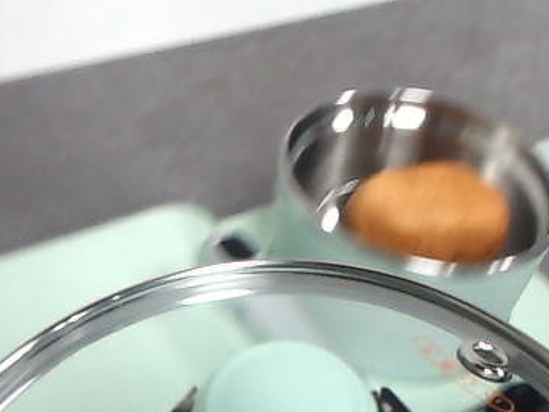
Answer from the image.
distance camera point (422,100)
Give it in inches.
That's 17.6 inches.

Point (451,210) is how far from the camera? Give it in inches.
Point (451,210) sits about 14.8 inches away.

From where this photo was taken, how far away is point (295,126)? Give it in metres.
About 0.405 metres.

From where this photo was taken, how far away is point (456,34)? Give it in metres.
About 0.847 metres from the camera.

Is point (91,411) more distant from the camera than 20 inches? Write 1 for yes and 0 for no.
0

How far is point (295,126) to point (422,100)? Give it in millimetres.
Approximately 95 millimetres.

